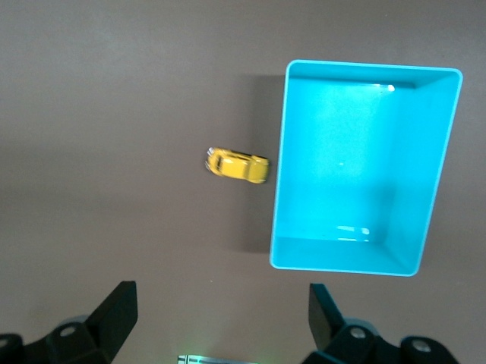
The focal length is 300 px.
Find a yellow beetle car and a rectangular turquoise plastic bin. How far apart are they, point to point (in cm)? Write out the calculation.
Yellow beetle car: pixel (223, 162), depth ~ 51.1 cm
Rectangular turquoise plastic bin: pixel (367, 127), depth ~ 51.2 cm
Difference in the image plane ~ 25.8 cm
Depth difference = 51.2 - 51.1 = 0.1 cm
Distance = sqrt(difference in the image plane**2 + depth difference**2) = sqrt(25.8**2 + 0.1**2) = 25.8 cm
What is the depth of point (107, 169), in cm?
55.1
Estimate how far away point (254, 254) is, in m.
0.58
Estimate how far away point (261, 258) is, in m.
0.59
